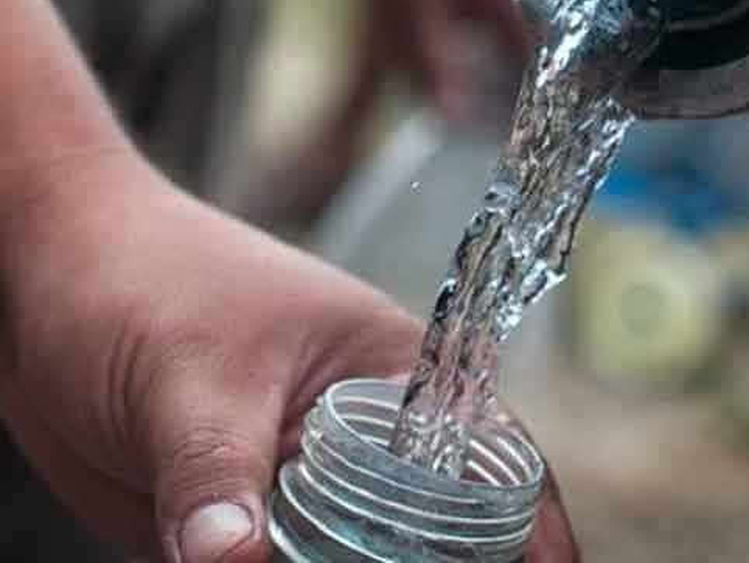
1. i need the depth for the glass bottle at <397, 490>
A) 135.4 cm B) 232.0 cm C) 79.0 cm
C)
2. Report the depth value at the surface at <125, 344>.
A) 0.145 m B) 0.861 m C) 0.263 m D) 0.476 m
B)
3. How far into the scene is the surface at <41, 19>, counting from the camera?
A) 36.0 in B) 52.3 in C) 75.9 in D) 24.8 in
A)
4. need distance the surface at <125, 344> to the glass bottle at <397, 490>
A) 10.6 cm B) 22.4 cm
A)
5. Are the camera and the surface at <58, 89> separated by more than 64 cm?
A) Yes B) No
A)
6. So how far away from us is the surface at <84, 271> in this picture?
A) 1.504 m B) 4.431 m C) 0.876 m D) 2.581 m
C)
